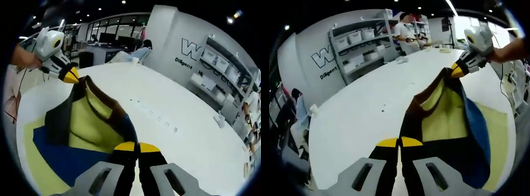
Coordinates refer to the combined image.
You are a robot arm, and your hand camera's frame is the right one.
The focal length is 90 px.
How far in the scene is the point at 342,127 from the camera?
0.984 feet

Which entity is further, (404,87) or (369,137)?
(404,87)

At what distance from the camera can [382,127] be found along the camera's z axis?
27.6 cm

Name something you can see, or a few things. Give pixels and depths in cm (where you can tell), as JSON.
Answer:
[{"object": "pale yellow template", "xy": [498, 134]}, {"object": "white table", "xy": [362, 109], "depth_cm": 37.0}, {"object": "colour-block garment", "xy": [448, 122], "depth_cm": 20.4}, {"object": "person", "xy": [405, 34], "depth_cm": 126.0}]

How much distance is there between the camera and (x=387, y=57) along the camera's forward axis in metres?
1.930

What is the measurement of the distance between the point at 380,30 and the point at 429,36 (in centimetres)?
277.8

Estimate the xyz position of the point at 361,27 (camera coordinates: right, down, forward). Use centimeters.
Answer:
(-116.2, -205.9, 173.1)

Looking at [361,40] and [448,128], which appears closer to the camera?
[448,128]

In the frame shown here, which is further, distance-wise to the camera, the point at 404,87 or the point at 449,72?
the point at 404,87

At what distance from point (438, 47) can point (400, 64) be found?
1340 mm

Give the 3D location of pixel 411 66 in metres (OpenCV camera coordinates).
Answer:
(0.086, -0.267, 0.711)

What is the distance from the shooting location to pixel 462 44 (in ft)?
7.274

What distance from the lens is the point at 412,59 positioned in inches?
36.44

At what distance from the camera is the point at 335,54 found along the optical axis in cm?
150.2

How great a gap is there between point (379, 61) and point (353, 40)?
118.9cm

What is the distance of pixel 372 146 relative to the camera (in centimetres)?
22.1

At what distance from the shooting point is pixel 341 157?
18.6cm

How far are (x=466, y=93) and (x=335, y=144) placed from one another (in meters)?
0.600
